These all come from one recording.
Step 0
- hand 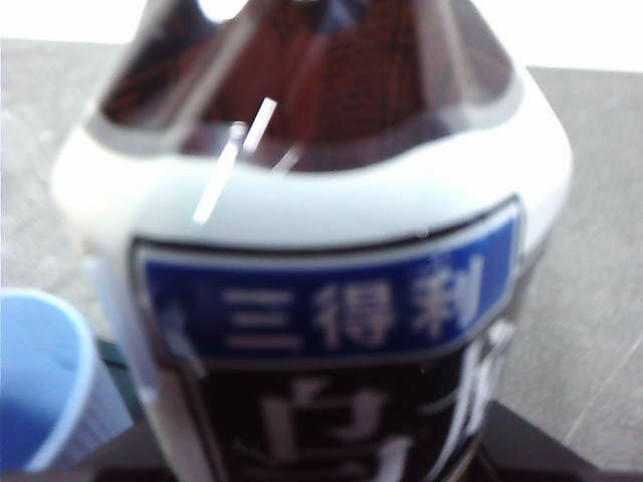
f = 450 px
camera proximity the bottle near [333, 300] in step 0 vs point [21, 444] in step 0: bottle near [333, 300] in step 0
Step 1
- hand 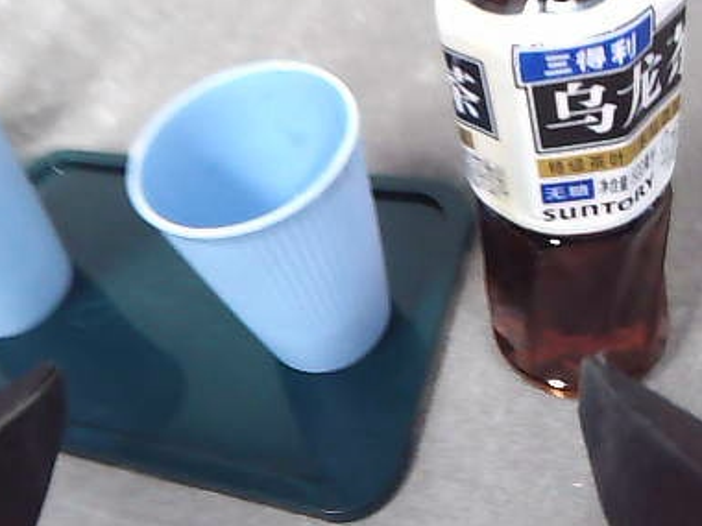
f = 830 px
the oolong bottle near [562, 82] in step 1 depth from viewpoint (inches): 7.7
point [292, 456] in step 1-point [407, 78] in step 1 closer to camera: point [292, 456] in step 1
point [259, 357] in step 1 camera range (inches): 14.0
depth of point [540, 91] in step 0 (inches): 18.0
